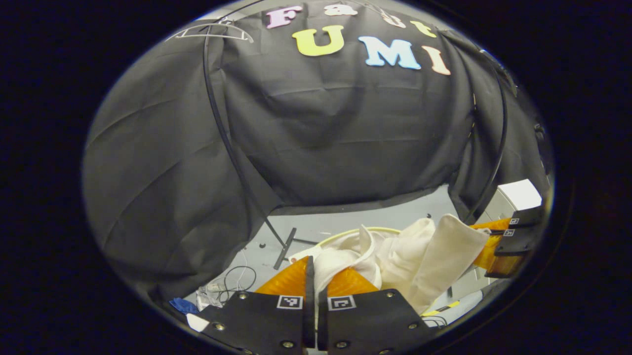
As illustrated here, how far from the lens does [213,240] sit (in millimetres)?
463

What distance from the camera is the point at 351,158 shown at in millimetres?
628

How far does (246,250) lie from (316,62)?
0.86m

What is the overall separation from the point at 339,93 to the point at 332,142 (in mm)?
209

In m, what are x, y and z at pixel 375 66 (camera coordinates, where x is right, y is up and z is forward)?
(0.202, 0.426, 0.372)

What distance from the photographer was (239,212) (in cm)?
59.1

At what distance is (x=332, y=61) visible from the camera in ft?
1.23

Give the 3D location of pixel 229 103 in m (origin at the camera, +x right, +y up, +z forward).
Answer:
(-0.316, 0.313, 0.457)

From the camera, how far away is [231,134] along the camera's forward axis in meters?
0.54

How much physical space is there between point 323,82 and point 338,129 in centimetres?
20.4

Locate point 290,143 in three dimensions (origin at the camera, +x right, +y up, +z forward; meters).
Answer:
(-0.098, 0.152, 0.583)

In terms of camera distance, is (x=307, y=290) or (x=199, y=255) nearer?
(x=307, y=290)

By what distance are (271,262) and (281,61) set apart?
81.4cm

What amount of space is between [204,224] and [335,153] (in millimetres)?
585

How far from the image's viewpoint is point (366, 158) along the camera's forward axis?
0.63m

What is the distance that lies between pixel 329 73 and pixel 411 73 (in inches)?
12.17

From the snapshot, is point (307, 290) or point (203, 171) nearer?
point (307, 290)

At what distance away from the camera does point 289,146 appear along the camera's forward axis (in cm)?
59.1

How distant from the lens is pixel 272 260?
51.9cm

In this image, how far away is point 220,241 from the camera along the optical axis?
496 mm

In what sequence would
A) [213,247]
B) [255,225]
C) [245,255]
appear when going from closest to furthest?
[213,247]
[245,255]
[255,225]

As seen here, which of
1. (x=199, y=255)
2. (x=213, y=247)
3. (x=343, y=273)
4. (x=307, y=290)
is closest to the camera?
(x=307, y=290)

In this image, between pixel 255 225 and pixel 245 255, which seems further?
pixel 255 225
